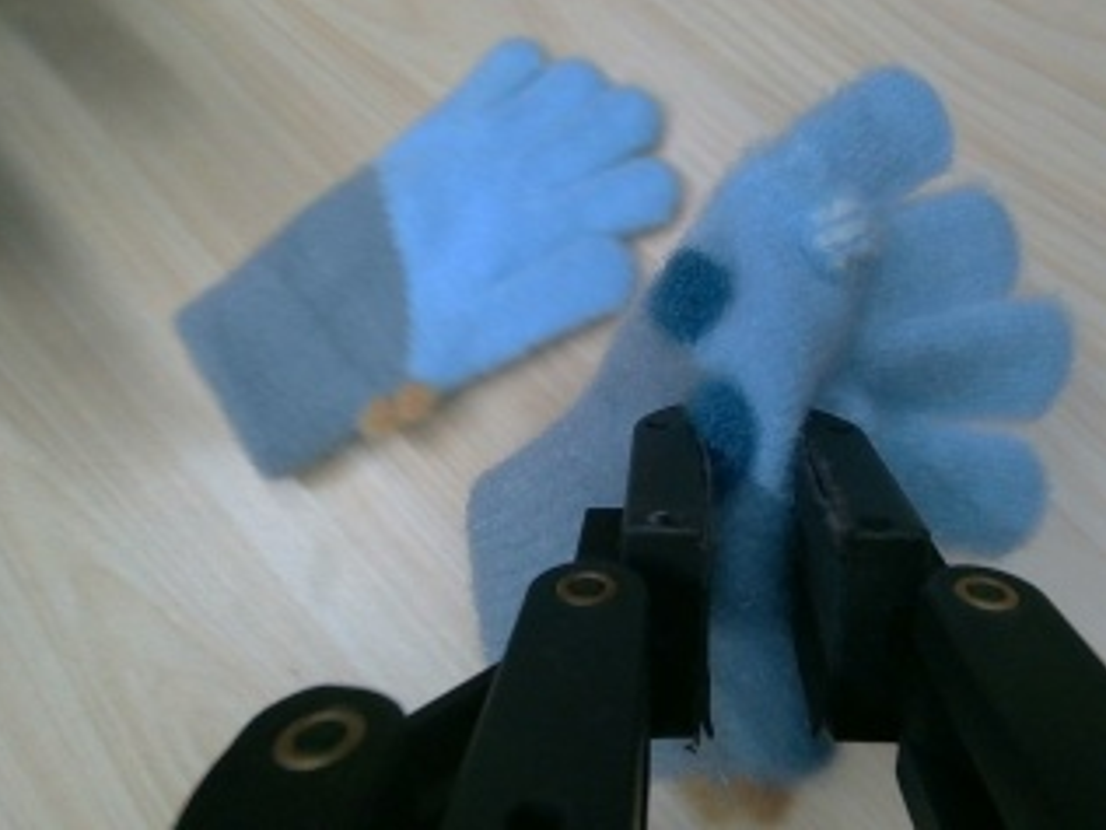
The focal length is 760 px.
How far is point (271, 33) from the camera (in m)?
0.232
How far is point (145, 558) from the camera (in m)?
0.193
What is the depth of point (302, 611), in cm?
18.6
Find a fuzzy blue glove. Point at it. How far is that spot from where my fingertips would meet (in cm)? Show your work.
Where the fingertips would meet: at (723, 468), depth ≈ 11.2 cm
Fuzzy blue glove: at (456, 257), depth ≈ 19.4 cm
Forward = object depth - fingertip depth = 19.4 - 11.2 = 8.2 cm
Right of the fingertips ≈ -6.2 cm
Down from the fingertips ≈ -4.8 cm
Distance = √(forward² + right² + down²) = √(8.2² + (-6.2)² + (-4.8)²) = 11.3 cm
